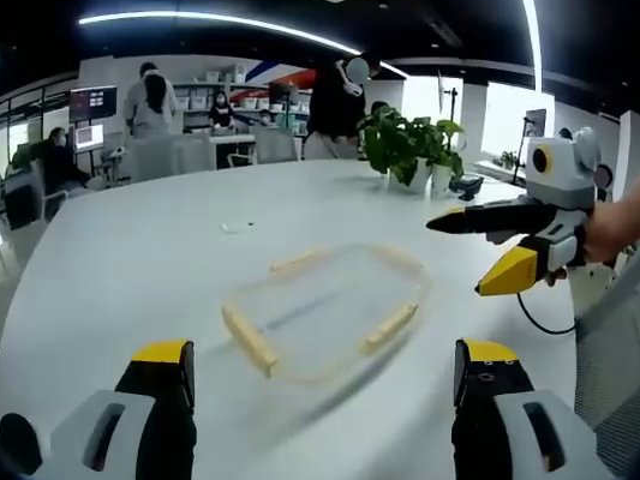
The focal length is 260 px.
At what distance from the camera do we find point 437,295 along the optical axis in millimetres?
312

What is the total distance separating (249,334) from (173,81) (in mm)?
5704

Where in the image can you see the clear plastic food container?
(326, 312)

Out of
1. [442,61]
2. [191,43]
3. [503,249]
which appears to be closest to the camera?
[503,249]

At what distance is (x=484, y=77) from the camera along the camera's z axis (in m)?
3.964

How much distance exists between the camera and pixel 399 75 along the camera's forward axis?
17.053 ft

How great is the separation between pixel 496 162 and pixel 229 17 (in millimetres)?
5307

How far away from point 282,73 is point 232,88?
4.131 feet

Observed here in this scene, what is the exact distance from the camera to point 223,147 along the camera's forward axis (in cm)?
276.1

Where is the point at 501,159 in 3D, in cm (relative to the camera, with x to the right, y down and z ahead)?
(322.8, -140.7, 351.8)

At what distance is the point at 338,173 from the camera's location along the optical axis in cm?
101.1

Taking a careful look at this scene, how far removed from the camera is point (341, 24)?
3314mm

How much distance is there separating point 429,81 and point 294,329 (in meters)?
6.516

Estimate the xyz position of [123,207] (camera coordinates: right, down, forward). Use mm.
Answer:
(-533, -78, 529)

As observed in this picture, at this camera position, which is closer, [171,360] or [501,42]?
[171,360]

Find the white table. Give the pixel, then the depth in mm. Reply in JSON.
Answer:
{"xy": [141, 258], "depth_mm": 333}

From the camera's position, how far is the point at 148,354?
7.9 centimetres

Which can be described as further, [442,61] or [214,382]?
[442,61]

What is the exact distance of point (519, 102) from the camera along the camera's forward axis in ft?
11.665
